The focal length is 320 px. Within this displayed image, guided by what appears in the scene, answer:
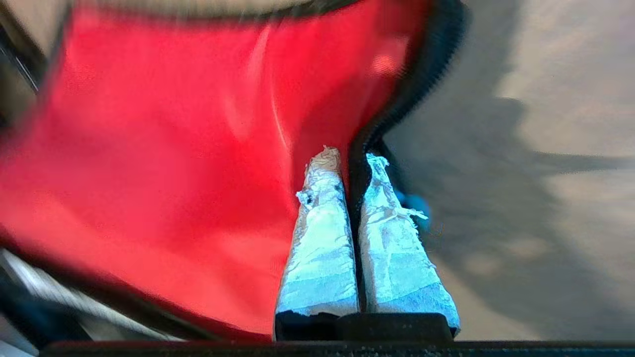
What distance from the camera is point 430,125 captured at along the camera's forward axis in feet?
0.80

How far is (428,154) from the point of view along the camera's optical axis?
0.26 m

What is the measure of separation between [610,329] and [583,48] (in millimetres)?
290

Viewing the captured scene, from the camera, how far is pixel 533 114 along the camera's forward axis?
8.61 inches

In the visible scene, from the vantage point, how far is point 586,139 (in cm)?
21.8

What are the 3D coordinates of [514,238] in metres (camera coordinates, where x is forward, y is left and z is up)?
(0.281, -0.172, -0.052)

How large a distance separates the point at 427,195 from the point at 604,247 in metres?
0.15

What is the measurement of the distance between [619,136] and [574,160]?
1.09 inches

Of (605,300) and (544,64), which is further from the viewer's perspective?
(605,300)

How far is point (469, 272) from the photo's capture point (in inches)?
12.55

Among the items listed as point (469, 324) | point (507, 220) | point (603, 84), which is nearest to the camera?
point (603, 84)

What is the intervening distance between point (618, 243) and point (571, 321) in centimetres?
11.4

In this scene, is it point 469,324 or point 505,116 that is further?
point 469,324

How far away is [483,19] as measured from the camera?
0.639 feet

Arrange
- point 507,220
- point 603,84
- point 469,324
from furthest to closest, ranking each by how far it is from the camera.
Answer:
point 469,324 → point 507,220 → point 603,84

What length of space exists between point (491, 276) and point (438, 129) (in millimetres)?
172

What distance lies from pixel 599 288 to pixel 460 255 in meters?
0.12

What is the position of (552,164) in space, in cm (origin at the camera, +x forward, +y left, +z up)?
(23.4, -17.2, 1.1)

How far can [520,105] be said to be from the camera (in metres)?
0.22

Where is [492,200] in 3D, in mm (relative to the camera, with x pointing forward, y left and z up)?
(266, -144, -17)

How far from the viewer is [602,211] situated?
9.66 inches

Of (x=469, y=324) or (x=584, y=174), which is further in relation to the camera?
(x=469, y=324)

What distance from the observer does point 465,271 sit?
0.32 metres
